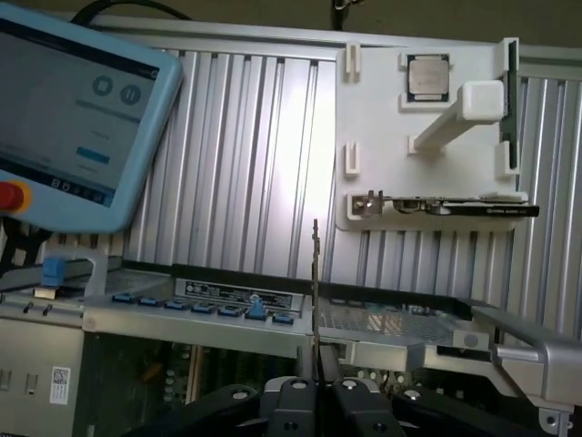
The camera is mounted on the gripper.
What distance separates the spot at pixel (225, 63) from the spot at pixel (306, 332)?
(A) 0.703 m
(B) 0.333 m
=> B
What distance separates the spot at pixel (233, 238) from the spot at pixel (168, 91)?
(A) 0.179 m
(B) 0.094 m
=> A
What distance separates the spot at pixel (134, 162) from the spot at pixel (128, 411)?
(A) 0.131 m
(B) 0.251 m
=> B
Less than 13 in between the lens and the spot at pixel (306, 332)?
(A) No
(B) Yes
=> B
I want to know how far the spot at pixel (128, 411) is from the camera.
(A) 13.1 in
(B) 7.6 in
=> A
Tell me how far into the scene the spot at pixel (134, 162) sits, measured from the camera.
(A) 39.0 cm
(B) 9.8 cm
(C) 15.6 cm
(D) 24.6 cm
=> A
